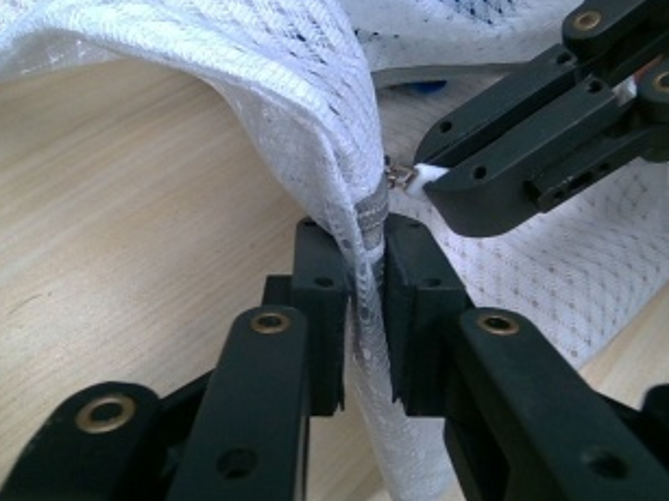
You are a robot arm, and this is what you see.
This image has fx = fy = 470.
* **the spot at (22, 238) distance to camera:** 0.141 m
* **distance to the spot at (31, 414) minus distance to the spot at (362, 186):** 0.032 m
* **camera proximity the spot at (46, 262) vs the spot at (609, 310):** The spot at (46, 262)
* **measured depth of the spot at (22, 221):** 0.144 m
* **the spot at (582, 114) distance from the spot at (46, 262):** 0.146 m
* **the spot at (582, 114) distance from viewpoint:** 0.094 m
* **line length the spot at (609, 310) to the spot at (22, 238):** 0.191 m
* **the spot at (31, 414) / the spot at (22, 221) distance:** 0.059 m
